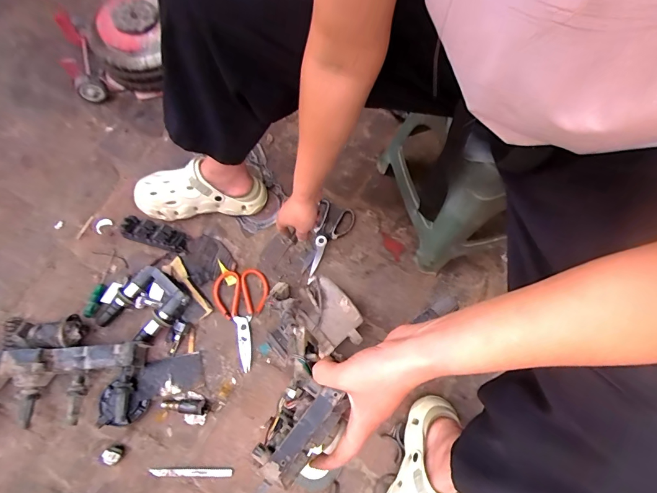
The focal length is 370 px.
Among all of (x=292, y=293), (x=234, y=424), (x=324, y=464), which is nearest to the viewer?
(x=324, y=464)

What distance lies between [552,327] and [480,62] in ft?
0.674

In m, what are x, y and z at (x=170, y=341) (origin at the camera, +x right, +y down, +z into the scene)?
(-0.303, 0.183, 0.712)

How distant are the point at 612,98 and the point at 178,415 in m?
0.756

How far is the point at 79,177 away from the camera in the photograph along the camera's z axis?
0.798 meters

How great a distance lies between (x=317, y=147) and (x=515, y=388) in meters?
0.350

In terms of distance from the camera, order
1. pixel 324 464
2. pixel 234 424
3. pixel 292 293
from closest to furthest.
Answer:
1. pixel 324 464
2. pixel 234 424
3. pixel 292 293

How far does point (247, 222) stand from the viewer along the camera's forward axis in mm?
827

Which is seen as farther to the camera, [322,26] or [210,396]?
[210,396]

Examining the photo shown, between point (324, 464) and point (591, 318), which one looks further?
point (324, 464)

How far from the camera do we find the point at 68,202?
0.800 m

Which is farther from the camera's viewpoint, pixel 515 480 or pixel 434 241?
pixel 434 241

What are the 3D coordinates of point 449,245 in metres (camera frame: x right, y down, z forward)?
(0.227, -0.002, 0.700)

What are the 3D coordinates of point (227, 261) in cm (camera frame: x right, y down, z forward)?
(-21.1, 3.2, 77.8)

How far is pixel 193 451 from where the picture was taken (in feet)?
2.181

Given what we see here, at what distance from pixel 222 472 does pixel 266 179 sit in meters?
0.600

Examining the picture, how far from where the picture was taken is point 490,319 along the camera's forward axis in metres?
0.292

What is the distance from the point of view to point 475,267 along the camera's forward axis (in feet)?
2.737

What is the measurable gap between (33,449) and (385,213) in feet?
2.604

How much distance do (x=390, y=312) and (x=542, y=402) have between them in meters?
0.472

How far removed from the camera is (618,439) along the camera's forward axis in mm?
252

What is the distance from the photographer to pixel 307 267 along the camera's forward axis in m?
0.790

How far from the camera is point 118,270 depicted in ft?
2.560
